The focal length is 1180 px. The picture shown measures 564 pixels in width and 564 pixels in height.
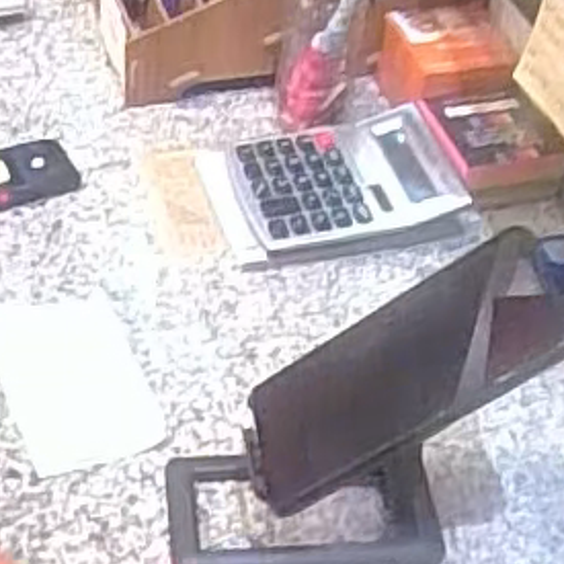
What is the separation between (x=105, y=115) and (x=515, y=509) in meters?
0.384

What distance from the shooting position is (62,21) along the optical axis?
85.1cm

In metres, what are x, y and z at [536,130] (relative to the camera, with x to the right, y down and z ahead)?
(0.167, -0.100, 0.787)

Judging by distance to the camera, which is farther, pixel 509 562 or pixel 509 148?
pixel 509 148

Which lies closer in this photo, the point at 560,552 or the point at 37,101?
the point at 560,552

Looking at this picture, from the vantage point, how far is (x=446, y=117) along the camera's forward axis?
0.785m

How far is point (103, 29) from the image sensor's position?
32.94 inches

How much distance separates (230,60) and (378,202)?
157 mm

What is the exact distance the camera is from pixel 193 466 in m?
0.610

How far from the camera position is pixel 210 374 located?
660mm

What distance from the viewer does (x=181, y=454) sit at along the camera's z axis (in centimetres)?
62.0

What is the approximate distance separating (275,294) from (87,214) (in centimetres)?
13.3

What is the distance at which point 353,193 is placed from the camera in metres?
0.742

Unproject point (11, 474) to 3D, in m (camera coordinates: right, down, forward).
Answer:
(-0.140, 0.099, 0.604)

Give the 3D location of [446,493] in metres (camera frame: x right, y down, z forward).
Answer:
(0.086, 0.110, 0.617)

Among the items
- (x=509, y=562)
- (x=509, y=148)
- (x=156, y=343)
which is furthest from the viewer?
(x=509, y=148)

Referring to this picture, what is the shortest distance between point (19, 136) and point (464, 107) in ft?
0.972

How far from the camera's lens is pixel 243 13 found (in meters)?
0.781

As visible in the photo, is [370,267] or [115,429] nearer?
[115,429]

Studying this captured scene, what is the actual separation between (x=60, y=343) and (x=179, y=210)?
128mm

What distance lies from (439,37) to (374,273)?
0.192 meters

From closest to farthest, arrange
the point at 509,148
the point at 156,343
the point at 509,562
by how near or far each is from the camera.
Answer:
the point at 509,562 → the point at 156,343 → the point at 509,148

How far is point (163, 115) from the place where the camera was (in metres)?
0.810
